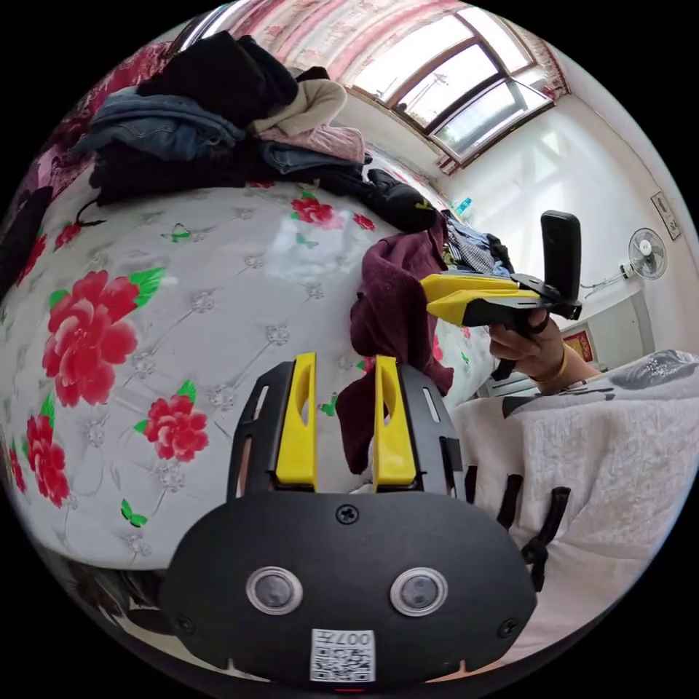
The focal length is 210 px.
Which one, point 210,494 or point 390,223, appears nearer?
point 210,494

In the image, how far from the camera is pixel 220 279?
44.8cm

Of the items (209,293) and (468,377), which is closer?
(209,293)

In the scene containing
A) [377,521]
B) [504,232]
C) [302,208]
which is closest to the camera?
[377,521]

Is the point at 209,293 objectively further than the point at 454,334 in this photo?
No

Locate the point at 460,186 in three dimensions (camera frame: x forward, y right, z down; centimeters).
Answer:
(261.9, 192.6, -302.2)

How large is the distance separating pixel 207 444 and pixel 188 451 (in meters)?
0.042

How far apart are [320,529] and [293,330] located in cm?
50.3

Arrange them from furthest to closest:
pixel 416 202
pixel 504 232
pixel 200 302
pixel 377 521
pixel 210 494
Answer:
pixel 504 232, pixel 416 202, pixel 200 302, pixel 210 494, pixel 377 521

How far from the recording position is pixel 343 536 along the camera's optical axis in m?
0.043

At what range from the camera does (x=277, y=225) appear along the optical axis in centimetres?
61.3

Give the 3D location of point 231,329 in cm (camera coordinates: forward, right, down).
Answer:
(42.8, -27.9, -6.2)

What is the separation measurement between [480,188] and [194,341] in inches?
168.91

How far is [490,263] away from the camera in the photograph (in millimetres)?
1495

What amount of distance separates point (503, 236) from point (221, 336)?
157.13 inches

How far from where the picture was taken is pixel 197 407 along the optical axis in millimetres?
335

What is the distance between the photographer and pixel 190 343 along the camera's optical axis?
0.365m

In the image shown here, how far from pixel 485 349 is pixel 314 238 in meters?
1.150

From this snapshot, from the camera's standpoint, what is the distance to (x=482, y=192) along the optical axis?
2405mm

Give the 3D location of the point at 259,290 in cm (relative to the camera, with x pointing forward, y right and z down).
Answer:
(49.8, -24.6, -17.3)

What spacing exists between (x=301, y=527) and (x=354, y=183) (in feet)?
4.221

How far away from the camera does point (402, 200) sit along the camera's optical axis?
0.949 m

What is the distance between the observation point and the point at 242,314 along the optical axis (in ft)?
1.488
